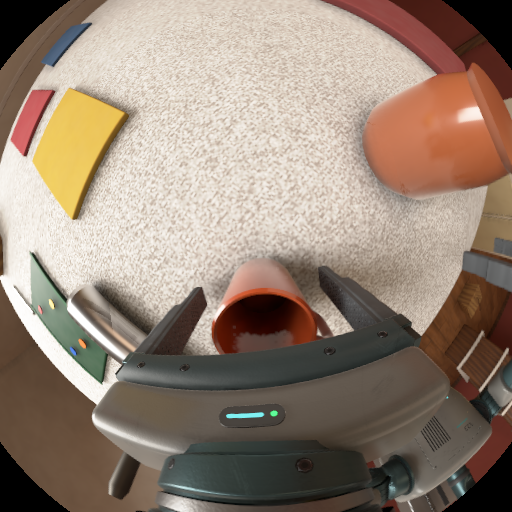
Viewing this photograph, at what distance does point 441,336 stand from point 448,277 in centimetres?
199.3

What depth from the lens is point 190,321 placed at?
15.5 centimetres

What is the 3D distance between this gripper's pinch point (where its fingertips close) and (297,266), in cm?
5.0

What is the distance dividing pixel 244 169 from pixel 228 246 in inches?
3.49

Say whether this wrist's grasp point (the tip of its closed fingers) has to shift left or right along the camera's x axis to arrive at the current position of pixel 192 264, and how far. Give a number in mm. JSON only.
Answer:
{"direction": "left", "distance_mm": 81}

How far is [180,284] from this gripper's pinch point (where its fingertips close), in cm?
10.2

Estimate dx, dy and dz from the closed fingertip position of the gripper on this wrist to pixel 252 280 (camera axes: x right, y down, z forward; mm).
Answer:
(-8, -17, -69)

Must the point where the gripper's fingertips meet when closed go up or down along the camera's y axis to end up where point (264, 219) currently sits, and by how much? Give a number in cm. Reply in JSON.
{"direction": "up", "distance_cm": 7.4}

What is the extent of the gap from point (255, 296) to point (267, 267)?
0.06m

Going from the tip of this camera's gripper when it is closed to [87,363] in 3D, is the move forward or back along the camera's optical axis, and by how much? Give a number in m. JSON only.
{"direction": "forward", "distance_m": 0.055}

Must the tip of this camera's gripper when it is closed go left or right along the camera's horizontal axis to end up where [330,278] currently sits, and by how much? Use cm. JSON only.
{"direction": "right", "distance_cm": 6.1}

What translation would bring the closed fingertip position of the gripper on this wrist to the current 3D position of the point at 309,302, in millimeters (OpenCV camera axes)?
(61, 24, 22)

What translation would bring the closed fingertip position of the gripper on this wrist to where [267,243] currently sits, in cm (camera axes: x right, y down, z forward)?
(0.7, -4.8, 0.8)

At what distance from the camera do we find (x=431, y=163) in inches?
3.98

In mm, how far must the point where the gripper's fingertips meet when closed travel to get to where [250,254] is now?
39

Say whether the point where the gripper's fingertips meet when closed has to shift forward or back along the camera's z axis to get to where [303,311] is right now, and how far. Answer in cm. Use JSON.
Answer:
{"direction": "back", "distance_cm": 5.5}

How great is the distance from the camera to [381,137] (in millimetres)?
139

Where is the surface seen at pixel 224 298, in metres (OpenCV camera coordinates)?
(-0.023, 0.031, 0.135)

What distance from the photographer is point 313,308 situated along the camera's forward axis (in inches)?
9.03

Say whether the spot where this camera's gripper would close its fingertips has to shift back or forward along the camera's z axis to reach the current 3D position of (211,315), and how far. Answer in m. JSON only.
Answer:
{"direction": "forward", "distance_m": 0.027}
